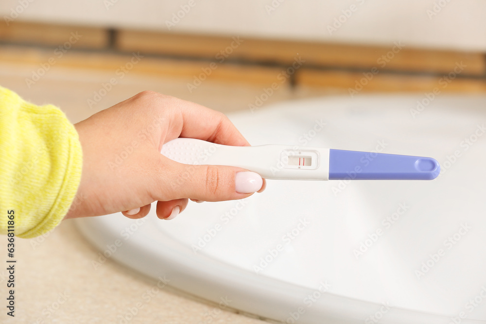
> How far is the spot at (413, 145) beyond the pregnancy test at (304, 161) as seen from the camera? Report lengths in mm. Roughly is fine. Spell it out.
One hundred seventy-four millimetres
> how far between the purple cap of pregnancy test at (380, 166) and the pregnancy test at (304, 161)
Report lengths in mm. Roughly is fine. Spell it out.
Thirty-eight millimetres
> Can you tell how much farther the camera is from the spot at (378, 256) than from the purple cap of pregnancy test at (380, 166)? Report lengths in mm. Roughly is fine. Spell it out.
Ninety-five millimetres
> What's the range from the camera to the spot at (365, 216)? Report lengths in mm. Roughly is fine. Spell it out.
Four hundred ninety-nine millimetres
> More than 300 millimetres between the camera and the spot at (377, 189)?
Yes
